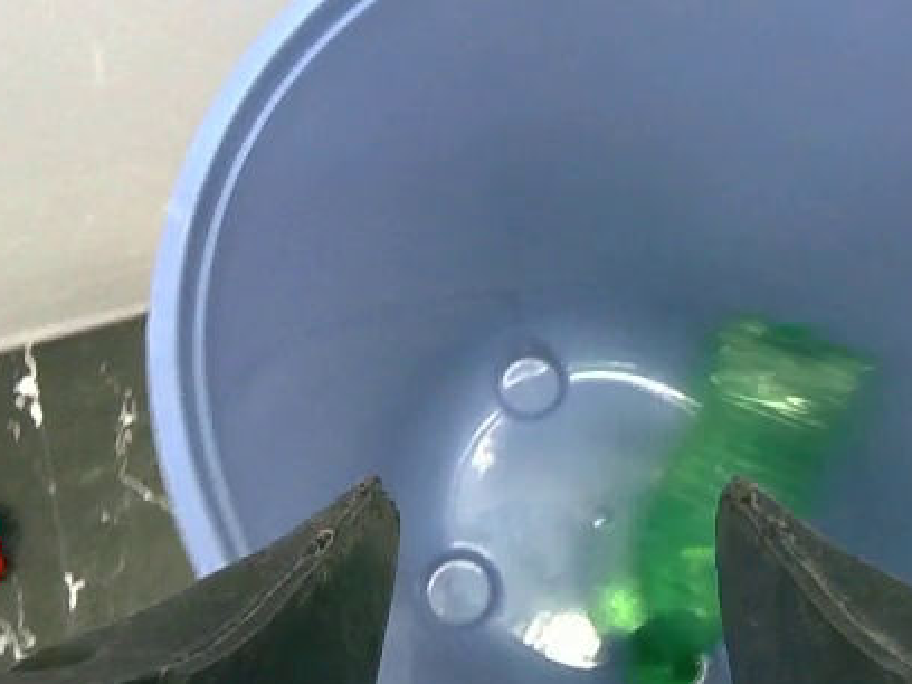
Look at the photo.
Query: In a list sorted by decreasing x-coordinate, would an object exactly at the image centre come before or after the blue bin at (x=251, y=153)?
Result: before
Query: Which half of the photo would you search to find the part of the blue bin at (x=251, y=153), left or right?
Result: left
